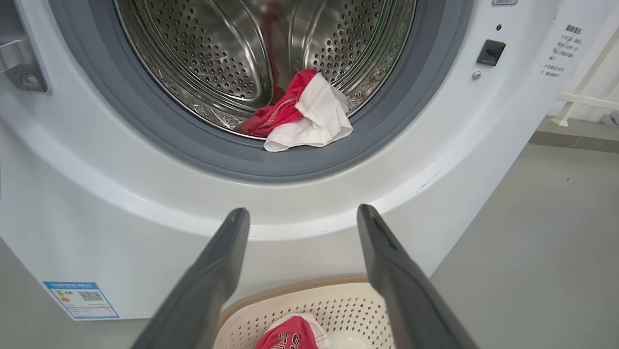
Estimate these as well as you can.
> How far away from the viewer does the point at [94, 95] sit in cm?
21.2
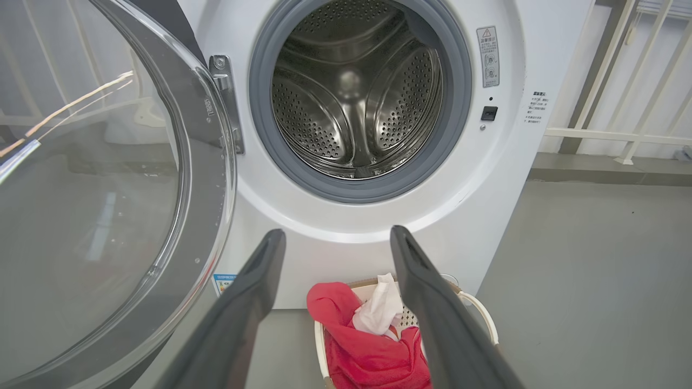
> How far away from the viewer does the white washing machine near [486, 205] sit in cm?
45.9
